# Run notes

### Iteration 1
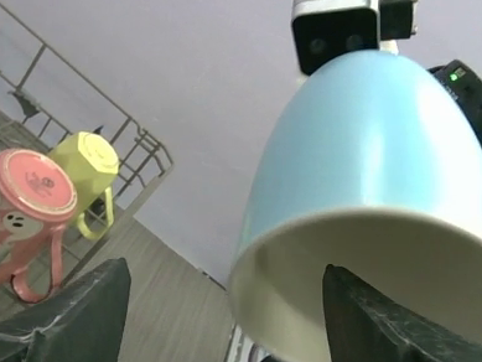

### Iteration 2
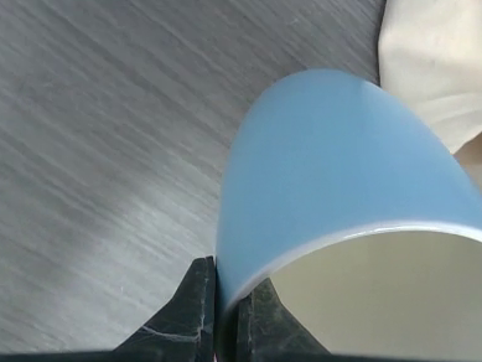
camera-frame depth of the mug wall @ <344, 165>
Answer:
It's roughly 0.120 metres from the lens.
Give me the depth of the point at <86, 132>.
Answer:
About 0.239 metres from the camera.
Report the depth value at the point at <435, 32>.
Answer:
That's 0.240 metres.
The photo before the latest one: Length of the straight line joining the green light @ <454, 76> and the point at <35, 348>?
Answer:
It's about 0.300 metres.
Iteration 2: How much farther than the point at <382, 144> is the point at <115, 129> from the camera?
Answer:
It's 0.113 metres farther away.
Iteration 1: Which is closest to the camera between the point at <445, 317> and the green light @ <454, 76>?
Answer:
The point at <445, 317> is closer to the camera.
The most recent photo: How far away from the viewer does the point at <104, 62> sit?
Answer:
It's 0.232 metres away.
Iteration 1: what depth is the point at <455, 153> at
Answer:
The point at <455, 153> sits about 0.130 metres away.
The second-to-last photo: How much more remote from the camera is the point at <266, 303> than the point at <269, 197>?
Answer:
By about 0.022 metres.
